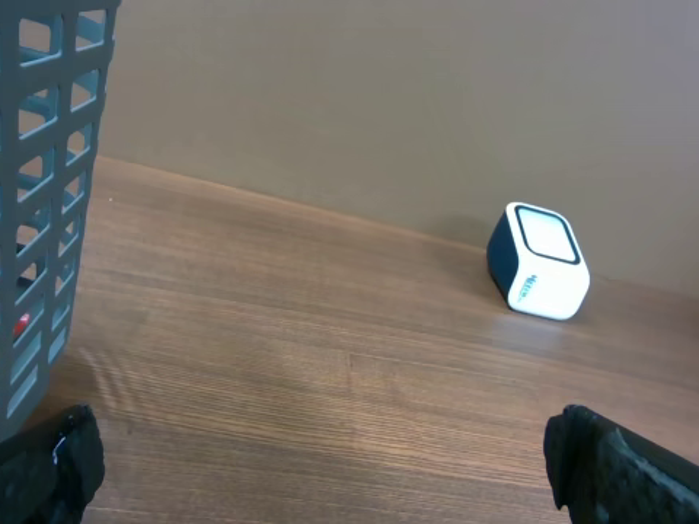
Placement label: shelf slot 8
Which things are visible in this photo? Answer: The photo shows part of a basket with square openings, a small box-shaped device, a wooden surface, a plain wall and two dark gripper fingers.
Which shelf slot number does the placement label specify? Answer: The placement label specifies shelf slot 8.
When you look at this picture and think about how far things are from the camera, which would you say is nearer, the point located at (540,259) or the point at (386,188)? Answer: The point located at (540,259).
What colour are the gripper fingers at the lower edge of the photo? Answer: The gripper fingers are black.
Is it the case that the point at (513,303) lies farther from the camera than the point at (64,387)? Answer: Yes.
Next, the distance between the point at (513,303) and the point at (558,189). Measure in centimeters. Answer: ~20.3 cm.
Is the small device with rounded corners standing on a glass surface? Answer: No, the small device is standing on a surface with a wood-grain appearance.
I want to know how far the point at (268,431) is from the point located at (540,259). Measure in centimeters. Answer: ~36.1 cm.
